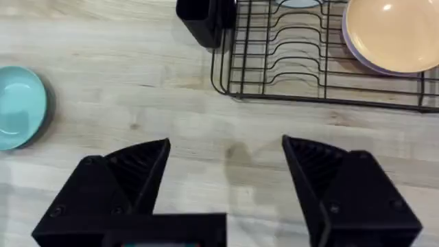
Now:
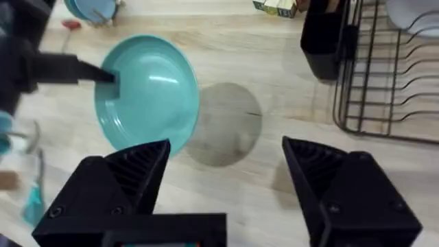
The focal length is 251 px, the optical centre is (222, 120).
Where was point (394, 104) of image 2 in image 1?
[267, 68]
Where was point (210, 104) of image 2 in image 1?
[101, 78]
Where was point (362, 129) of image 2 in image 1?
[243, 92]
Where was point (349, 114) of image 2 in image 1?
[232, 79]
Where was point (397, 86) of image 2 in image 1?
[269, 52]
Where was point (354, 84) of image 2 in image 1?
[236, 52]
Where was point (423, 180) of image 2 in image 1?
[290, 130]
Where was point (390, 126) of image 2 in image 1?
[264, 88]
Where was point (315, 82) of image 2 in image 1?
[204, 51]
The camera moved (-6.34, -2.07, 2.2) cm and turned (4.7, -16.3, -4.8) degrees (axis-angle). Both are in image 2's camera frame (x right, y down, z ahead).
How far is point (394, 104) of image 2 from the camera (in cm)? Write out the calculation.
Match in image 1: (267, 68)
Lens distortion: small
With the camera's turn undone = (267, 68) rotated by (-4.7, 16.3, 4.8) degrees = (350, 93)
Shift in x = 350 - 394 = -44 px
Pixels from centre = 350 - 222 = 128 px
Depth = (focal length * move right - pixels from centre * move ahead) / shift = (251 * (-6.34) - 128 * 2.2) / (-44) = (-1591.34 - 281.6) / (-44) = -1872.94 / (-44) = 42.6 cm
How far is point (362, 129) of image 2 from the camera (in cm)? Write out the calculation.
Match in image 1: (243, 92)
Lens distortion: small
With the camera's turn undone = (243, 92) rotated by (-4.7, 16.3, 4.8) degrees = (320, 117)
Shift in x = 320 - 362 = -42 px
Pixels from centre = 320 - 222 = 98 px
Depth = (focal length * move right - pixels from centre * move ahead) / shift = (251 * (-6.34) - 98 * 2.2) / (-42) = (-1591.34 - 215.6) / (-42) = -1806.94 / (-42) = 43.0 cm
